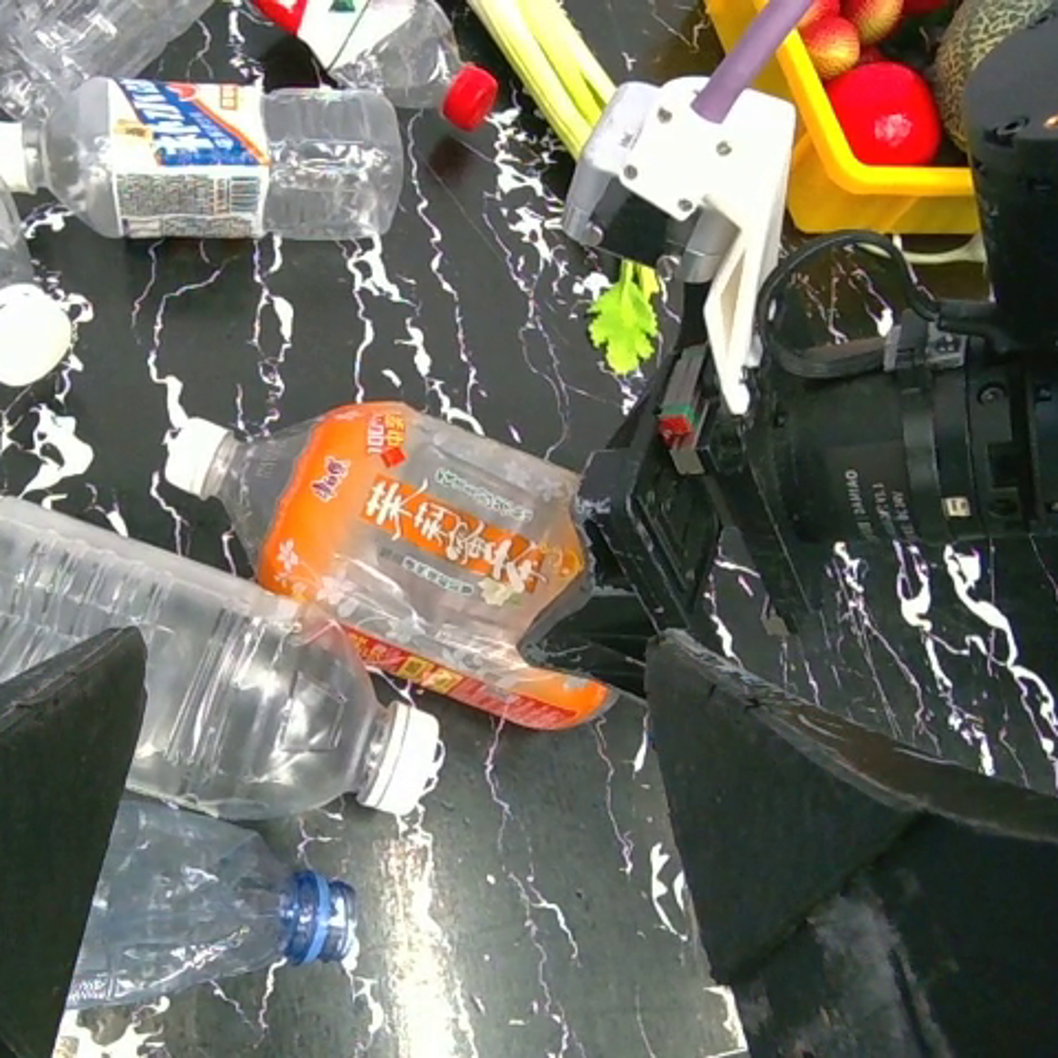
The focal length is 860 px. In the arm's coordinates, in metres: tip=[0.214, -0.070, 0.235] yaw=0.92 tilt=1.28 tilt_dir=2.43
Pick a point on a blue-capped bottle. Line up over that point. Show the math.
Blue-capped bottle: at (203, 929)
Going straight down, the gripper lands at: (302, 774)
Offset right in the picture ≈ -0.029 m
Offset up in the picture ≈ -0.050 m
Picture right, in the arm's axes = (cos(yaw), sin(yaw)) = (cos(0.92), sin(0.92)) = (0.606, 0.796)
Picture up, in the arm's axes = (-sin(yaw), cos(yaw)) = (-0.796, 0.606)
Move = offset right × picture right + offset up × picture up = -0.029 × (0.606, 0.796) + (-0.050) × (-0.796, 0.606) = (0.022, -0.053) m
Target = tip + move = (0.214, -0.070) + (0.022, -0.053) = (0.236, -0.123) m
Length of the move = √(0.022² + (-0.053)²) = 0.057 m
Lined up already (within 0.02 m)? 0.057 ≥ 0.02, so no
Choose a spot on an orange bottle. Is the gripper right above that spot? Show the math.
Orange bottle: at (411, 563)
Going straight down, the gripper lands at: (302, 774)
Offset right in the picture ≈ 0.035 m
Offset up in the picture ≈ 0.077 m
Picture right, in the arm's axes = (cos(yaw), sin(yaw)) = (cos(0.92), sin(0.92)) = (0.606, 0.796)
Picture up, in the arm's axes = (-sin(yaw), cos(yaw)) = (-0.796, 0.606)
Move = offset right × picture right + offset up × picture up = 0.035 × (0.606, 0.796) + 0.077 × (-0.796, 0.606) = (-0.040, 0.075) m
Target = tip + move = (0.214, -0.070) + (-0.040, 0.075) = (0.174, 0.005) m
Length of the move = √((-0.040)² + 0.075²) = 0.085 m
Lined up (within 0.02 m)? 0.085 ≥ 0.02, so no
